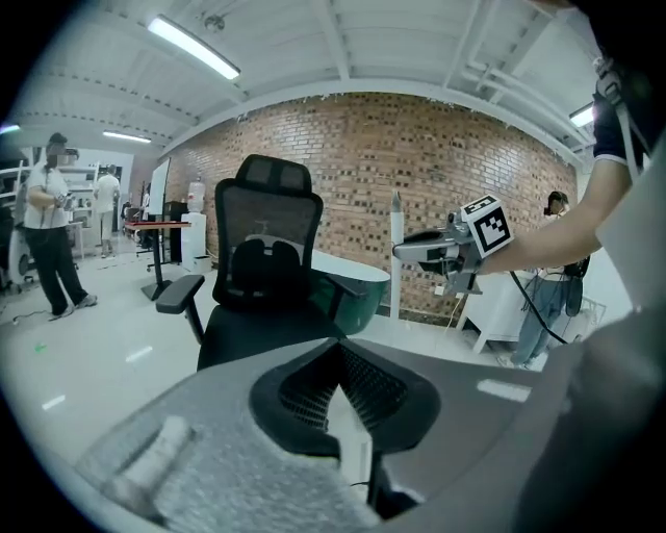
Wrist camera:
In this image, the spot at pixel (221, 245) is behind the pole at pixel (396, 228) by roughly 12.2 inches.
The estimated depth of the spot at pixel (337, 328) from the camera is 23.3 inches.
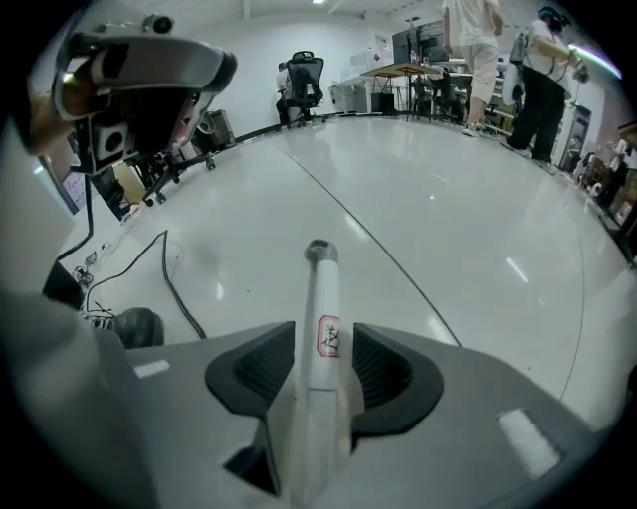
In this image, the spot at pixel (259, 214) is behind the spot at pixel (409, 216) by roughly 2.5 inches.
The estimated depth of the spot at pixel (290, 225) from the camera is 8.5 inches.
